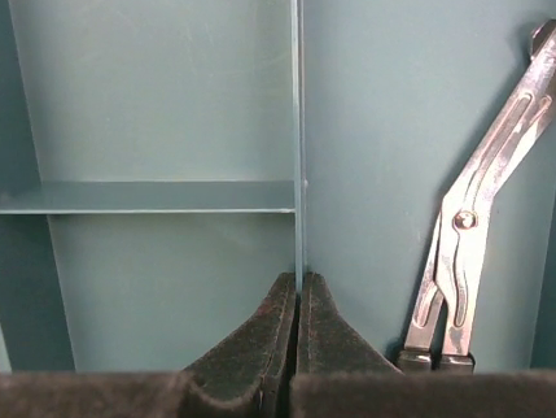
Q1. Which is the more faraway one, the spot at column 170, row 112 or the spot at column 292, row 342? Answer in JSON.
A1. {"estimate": "spot at column 170, row 112"}

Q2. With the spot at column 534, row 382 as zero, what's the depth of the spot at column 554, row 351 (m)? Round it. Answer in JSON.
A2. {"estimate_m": 0.11}

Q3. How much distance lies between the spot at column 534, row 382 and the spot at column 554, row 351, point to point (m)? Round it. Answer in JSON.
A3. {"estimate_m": 0.13}

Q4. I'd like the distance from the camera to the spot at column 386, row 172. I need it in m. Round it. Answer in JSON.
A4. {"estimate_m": 0.13}

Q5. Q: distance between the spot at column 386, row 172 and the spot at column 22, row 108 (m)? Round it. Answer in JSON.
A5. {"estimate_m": 0.09}

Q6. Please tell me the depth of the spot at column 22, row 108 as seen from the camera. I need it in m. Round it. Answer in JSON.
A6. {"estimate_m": 0.13}

